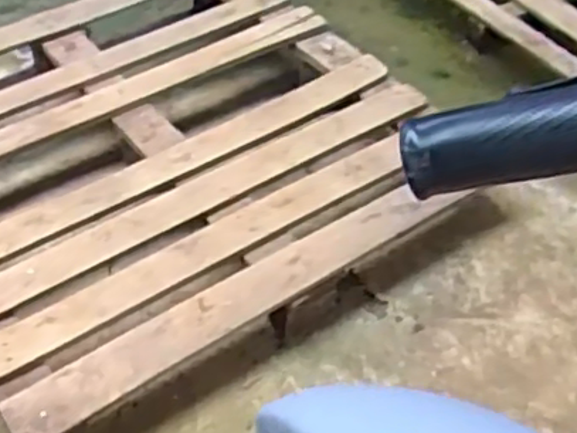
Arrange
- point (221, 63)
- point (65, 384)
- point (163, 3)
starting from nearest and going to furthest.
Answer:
1. point (65, 384)
2. point (221, 63)
3. point (163, 3)

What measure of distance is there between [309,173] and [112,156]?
482 millimetres

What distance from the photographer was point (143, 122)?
165.6 cm

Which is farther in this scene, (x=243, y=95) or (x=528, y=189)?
(x=243, y=95)

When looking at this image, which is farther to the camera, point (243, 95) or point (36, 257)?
point (243, 95)

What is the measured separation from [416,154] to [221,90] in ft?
5.49

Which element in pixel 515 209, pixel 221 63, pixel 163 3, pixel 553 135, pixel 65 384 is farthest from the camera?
pixel 163 3

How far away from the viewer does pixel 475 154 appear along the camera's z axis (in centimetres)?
34.0

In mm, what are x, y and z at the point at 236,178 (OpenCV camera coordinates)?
(-102, -74, 1539)

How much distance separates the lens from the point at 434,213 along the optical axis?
4.743 feet

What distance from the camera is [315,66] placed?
1850 mm

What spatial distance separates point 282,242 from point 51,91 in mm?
670

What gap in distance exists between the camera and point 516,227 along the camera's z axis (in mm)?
1616

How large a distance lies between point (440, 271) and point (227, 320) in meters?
0.46

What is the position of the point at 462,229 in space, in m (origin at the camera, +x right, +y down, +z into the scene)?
(0.343, 0.025, 1.617)

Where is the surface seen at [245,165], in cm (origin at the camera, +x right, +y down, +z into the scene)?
(-8.5, -10.1, 157.0)

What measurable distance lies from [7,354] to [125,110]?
62.4 cm

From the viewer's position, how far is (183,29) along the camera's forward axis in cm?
190.5

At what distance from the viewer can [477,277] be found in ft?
5.01

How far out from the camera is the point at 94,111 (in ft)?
5.52

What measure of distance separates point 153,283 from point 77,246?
0.606 ft

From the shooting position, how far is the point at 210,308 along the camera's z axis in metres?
1.30

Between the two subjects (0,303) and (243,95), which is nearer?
(0,303)
